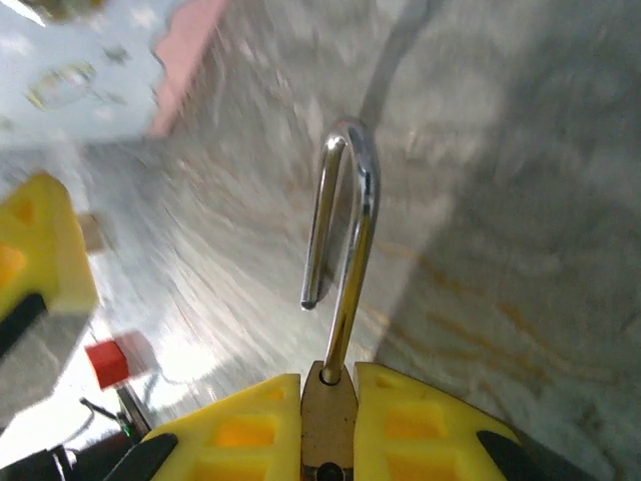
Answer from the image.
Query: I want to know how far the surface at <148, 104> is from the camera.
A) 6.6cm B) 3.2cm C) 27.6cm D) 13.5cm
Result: D) 13.5cm
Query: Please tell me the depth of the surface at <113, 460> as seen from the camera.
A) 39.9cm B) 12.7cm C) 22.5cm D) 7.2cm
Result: A) 39.9cm
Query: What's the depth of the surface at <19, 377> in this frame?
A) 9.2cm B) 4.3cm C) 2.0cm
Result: A) 9.2cm
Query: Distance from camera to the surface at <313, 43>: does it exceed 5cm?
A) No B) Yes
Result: B) Yes
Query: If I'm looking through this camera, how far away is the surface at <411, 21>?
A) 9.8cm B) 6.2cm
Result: B) 6.2cm
